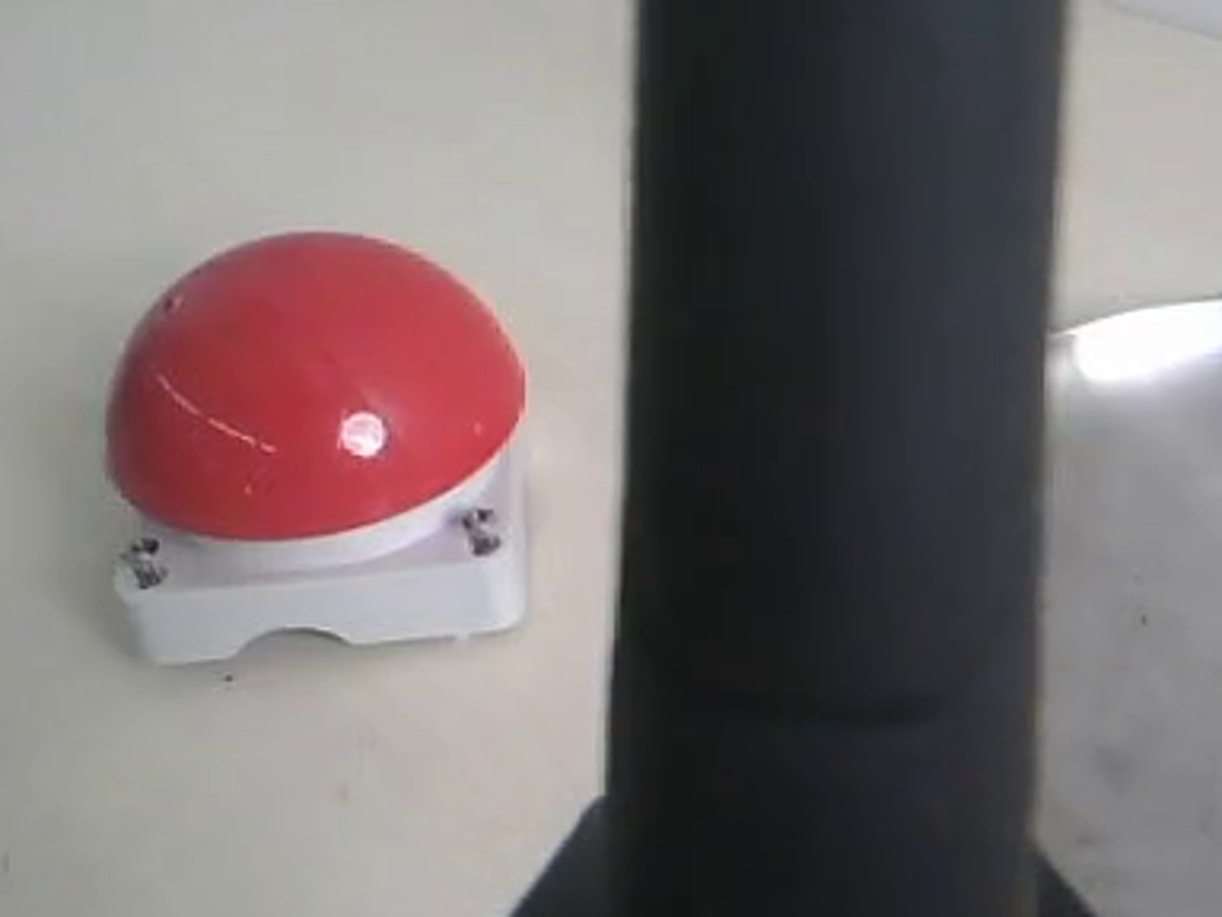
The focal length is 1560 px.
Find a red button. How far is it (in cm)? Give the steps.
Location: (310, 386)
Opposite edges: (112, 386), (523, 386)
Apparent size = 523 − 112 = 411 px
Physical size ≈ 8.4 cm
Distance from the camera = focal length × physical size ÷ apparent size = 1560 × 8.4 ÷ 411 = 31.9 cm
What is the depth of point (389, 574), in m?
0.330
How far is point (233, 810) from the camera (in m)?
0.318
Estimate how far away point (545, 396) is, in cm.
41.6
